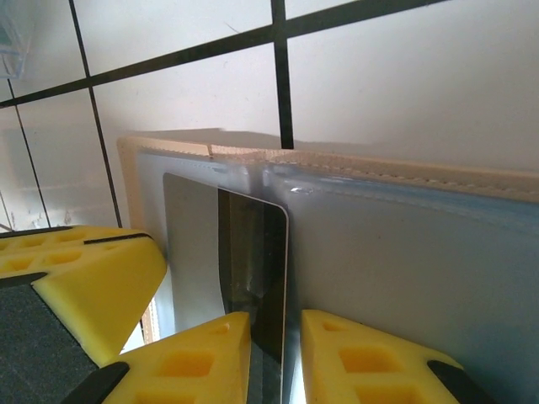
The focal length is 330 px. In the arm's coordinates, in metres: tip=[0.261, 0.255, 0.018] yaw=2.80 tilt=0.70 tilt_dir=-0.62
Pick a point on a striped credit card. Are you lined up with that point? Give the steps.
Striped credit card: pixel (253, 269)
Where the gripper would land, going straight down: (281, 324)
Gap right in the image ≈ -0.009 m
Gap up in the image ≈ 0.015 m
Image right, in the arm's axes = (cos(yaw), sin(yaw)) = (cos(2.80), sin(2.80)) = (-0.942, 0.335)
Image up, in the arm's axes = (-sin(yaw), cos(yaw)) = (-0.335, -0.942)
Move = gap right × image right + gap up × image up = -0.009 × (-0.942, 0.335) + 0.015 × (-0.335, -0.942) = (0.003, -0.017) m
Goal = tip + move = (0.261, 0.255) + (0.003, -0.017) = (0.264, 0.238) m
Distance to move = √(0.003² + (-0.017)²) = 0.017 m
Lined up (within 0.02 m)? 0.017 < 0.02, so yes
